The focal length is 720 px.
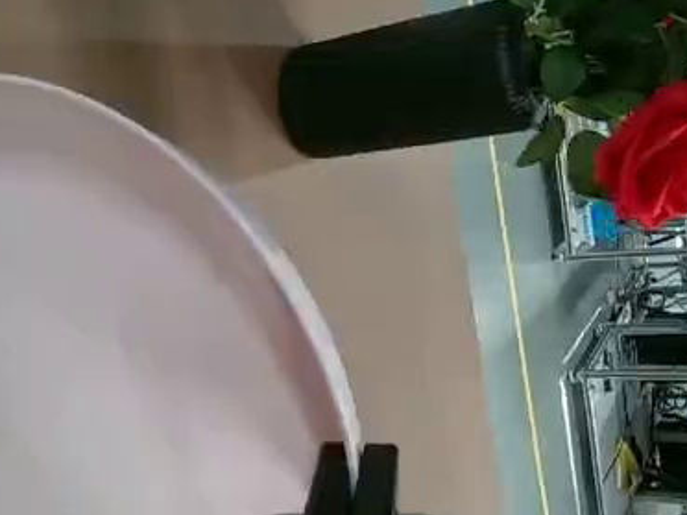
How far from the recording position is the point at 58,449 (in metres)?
0.204

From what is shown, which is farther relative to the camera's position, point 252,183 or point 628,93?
point 252,183

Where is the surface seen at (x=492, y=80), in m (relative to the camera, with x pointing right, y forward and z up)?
(0.100, 0.470, 0.119)

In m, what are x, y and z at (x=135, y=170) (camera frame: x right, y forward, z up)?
(-0.045, 0.158, 0.019)

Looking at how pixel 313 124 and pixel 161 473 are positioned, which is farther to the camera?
pixel 313 124

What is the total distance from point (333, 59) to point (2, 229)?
389 millimetres

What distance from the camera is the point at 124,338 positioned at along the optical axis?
0.613 ft

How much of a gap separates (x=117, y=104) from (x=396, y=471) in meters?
0.351

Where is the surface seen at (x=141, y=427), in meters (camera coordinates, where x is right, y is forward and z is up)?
(-0.053, 0.195, -0.044)

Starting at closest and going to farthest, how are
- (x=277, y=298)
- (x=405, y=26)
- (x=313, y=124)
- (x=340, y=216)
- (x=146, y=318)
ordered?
(x=277, y=298) → (x=146, y=318) → (x=405, y=26) → (x=313, y=124) → (x=340, y=216)

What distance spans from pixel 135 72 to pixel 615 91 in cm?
31.4

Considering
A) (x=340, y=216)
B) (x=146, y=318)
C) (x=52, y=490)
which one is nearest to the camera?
(x=146, y=318)

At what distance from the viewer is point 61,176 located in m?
0.171

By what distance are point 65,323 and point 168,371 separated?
3.0 centimetres

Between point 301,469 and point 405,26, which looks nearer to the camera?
point 301,469

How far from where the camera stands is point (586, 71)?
472mm

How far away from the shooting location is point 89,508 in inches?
8.07

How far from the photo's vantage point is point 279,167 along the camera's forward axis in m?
0.563

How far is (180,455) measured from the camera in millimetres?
193

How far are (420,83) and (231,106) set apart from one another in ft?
0.446

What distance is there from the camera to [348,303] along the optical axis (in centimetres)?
63.7

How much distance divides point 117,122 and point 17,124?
0.029 m

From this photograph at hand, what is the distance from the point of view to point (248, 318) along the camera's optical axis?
166 millimetres
